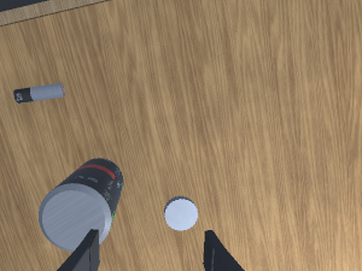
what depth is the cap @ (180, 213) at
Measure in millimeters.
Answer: 336 millimeters
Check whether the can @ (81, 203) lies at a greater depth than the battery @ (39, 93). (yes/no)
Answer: no
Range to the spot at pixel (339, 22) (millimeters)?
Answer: 356 millimeters
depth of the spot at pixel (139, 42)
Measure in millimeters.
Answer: 332 millimeters
